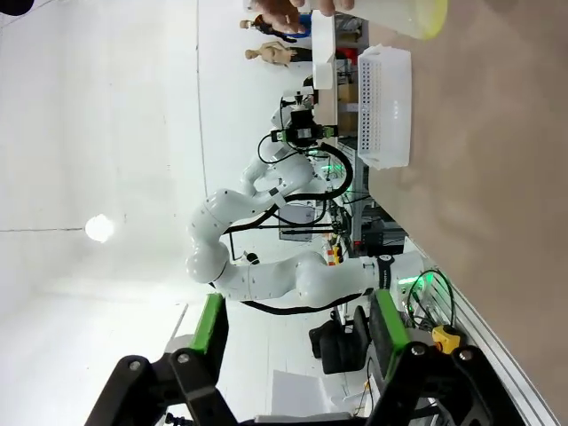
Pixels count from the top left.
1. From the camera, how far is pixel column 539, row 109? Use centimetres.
Maybe 27.3 cm.
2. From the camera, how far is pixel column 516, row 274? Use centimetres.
Maybe 33.3 cm.
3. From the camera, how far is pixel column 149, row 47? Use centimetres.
Maybe 398.2 cm.
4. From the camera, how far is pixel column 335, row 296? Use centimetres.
Maybe 88.1 cm.
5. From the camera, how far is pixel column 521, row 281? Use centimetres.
Maybe 32.1 cm.
